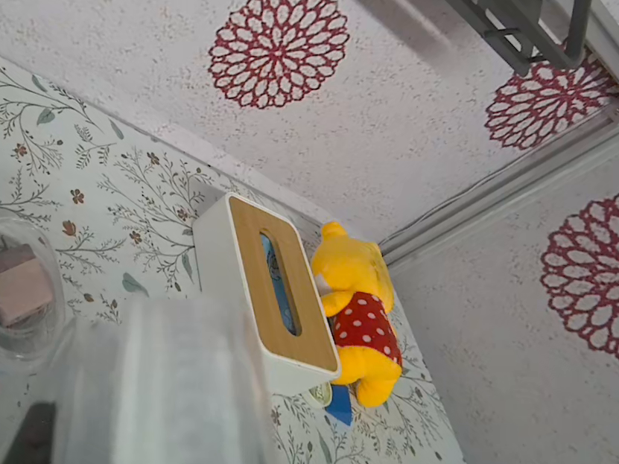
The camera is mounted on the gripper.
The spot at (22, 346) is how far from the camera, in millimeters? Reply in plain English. In this image, the depth of the spot at (22, 346) is roughly 333 millimeters.
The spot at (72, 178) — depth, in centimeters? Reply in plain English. Along the camera's viewing axis, the spot at (72, 178) is 44.9 centimeters out.
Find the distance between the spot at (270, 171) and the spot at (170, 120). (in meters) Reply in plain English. The distance of the spot at (270, 171) from the spot at (170, 120) is about 0.191 meters.
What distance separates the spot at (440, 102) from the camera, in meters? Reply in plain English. The camera sees the spot at (440, 102) at a depth of 0.758 meters.
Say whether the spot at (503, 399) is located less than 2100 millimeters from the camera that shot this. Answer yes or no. yes
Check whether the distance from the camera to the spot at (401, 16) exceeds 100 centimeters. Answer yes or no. no
